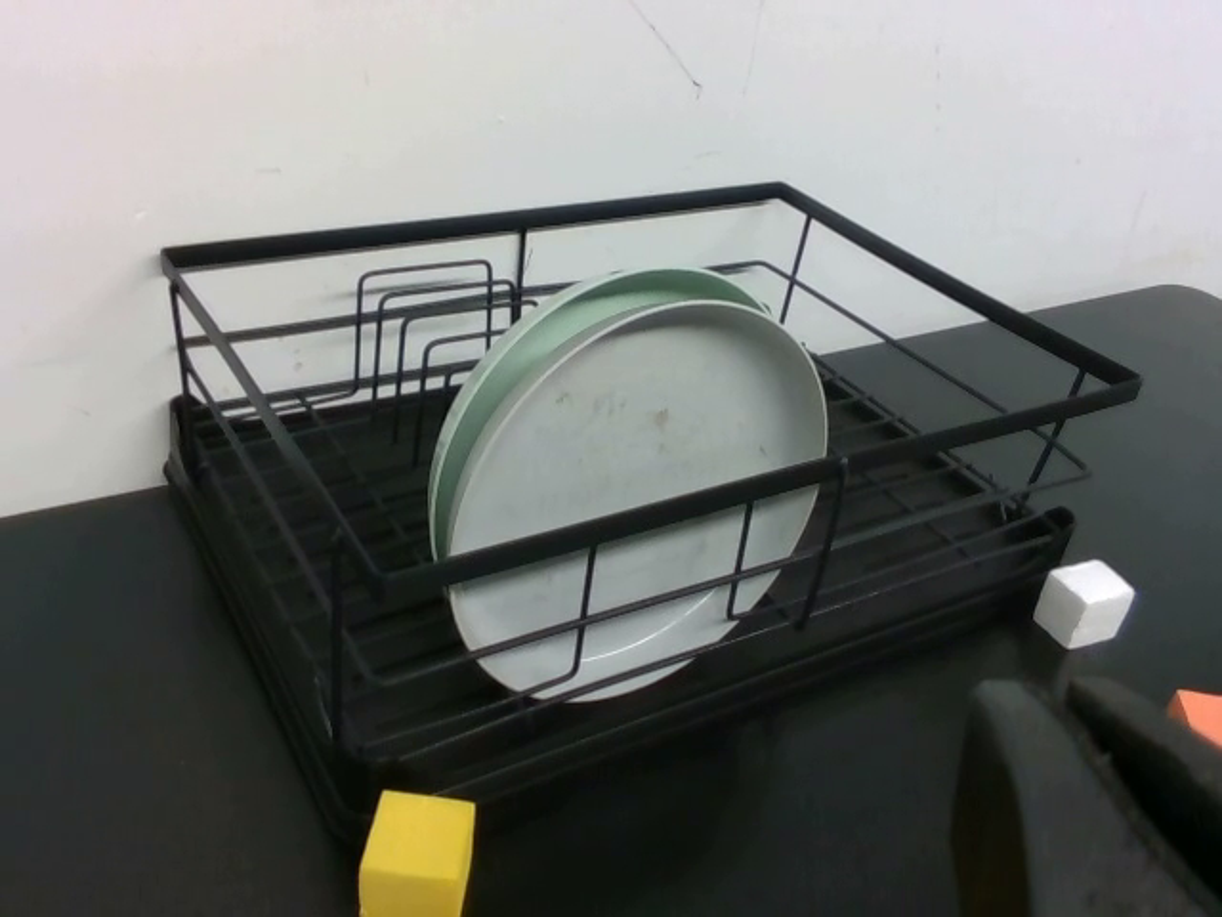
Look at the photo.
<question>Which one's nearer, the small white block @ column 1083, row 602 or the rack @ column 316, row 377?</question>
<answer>small white block</answer>
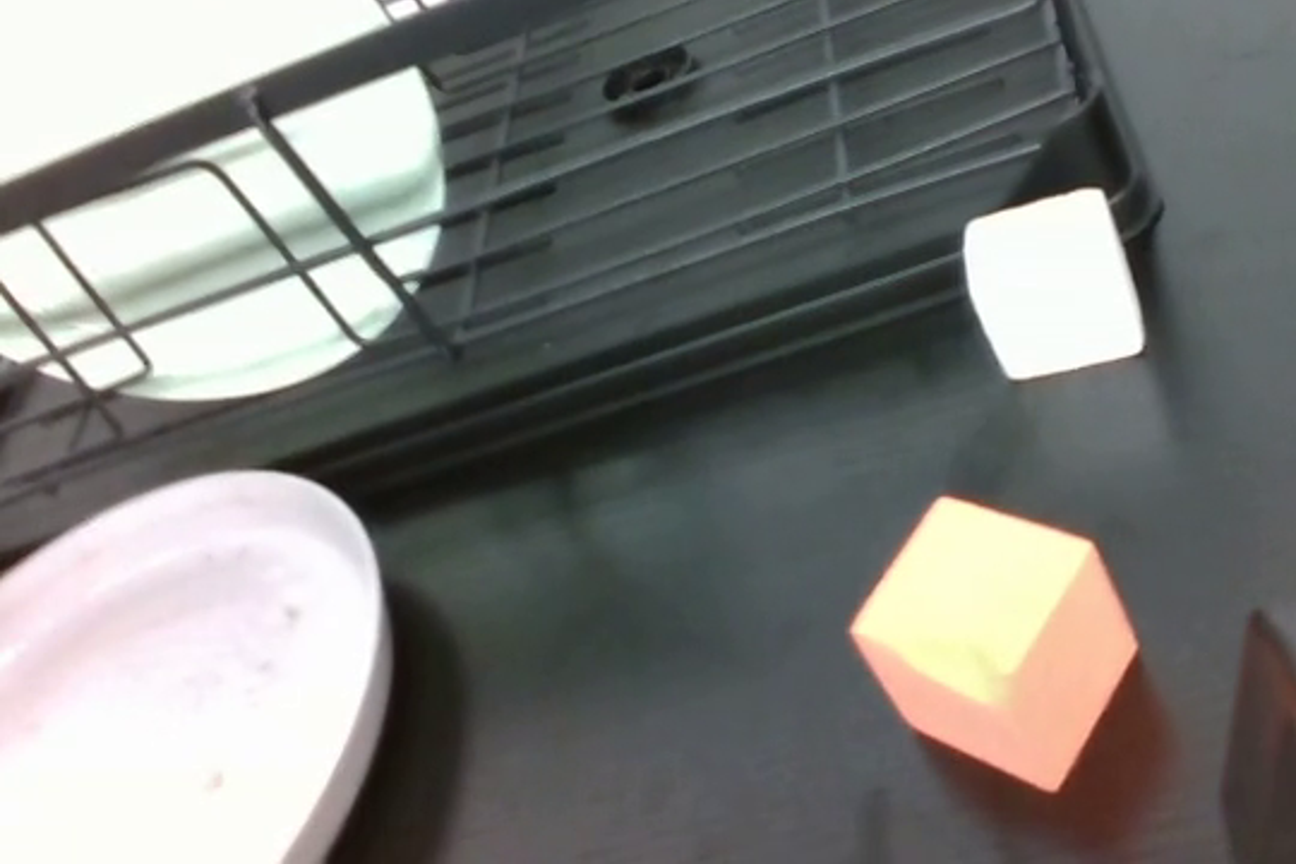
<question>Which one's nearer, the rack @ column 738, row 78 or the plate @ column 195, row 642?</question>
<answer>plate</answer>
